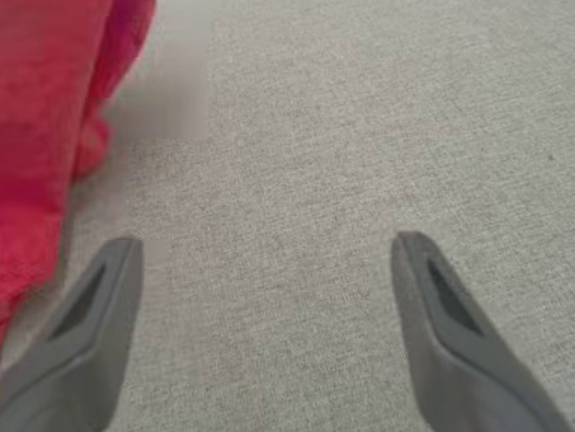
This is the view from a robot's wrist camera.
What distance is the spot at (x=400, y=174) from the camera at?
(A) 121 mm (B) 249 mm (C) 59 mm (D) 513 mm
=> B
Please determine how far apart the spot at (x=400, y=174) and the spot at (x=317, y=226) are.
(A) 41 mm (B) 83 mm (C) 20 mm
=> A
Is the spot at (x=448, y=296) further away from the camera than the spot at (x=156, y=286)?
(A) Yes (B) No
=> B
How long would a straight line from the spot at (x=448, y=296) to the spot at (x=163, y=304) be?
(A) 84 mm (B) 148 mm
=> B
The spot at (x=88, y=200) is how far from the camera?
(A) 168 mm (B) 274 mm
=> B
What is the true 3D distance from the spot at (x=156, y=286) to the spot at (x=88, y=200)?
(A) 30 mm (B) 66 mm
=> B
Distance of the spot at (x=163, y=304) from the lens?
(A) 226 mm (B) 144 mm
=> A
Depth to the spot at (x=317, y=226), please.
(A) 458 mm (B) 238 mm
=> B
